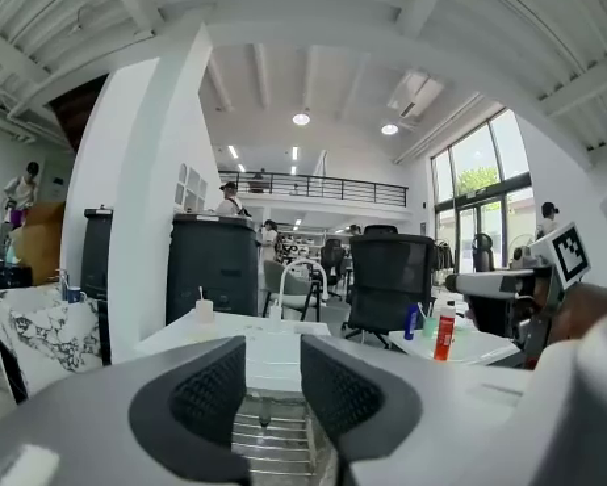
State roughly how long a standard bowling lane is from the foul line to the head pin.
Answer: It is about 18.3 metres, or 60 feet, long.
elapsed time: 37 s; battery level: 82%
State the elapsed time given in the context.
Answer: 37 seconds
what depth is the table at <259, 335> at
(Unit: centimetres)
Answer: 82.2 centimeters
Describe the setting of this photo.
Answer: It is a bright, white-walled indoor workspace with a high ceiling, tall windows and an upper level with a railing.
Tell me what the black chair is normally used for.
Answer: It is normally used for sitting on, often at a desk.
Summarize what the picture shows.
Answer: A gripper with two dark fingers is in the foreground of a bright workspace, with a red bottle and a blue item on a white surface, black chairs, and several people in the background.
